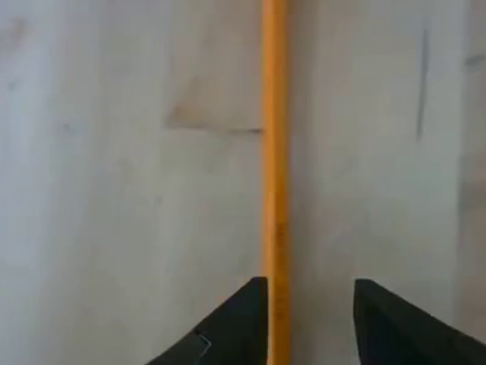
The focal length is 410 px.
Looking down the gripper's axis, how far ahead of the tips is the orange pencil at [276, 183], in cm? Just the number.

2.9

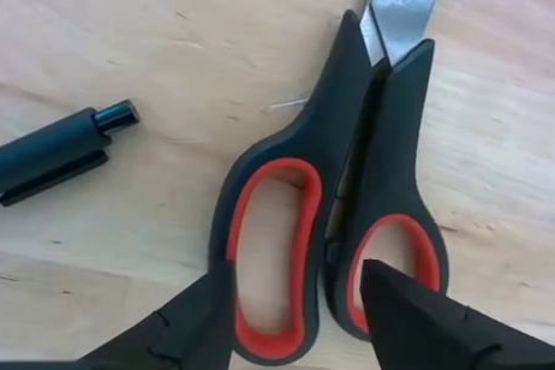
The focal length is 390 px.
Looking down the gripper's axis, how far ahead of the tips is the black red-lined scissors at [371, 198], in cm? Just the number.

0.8

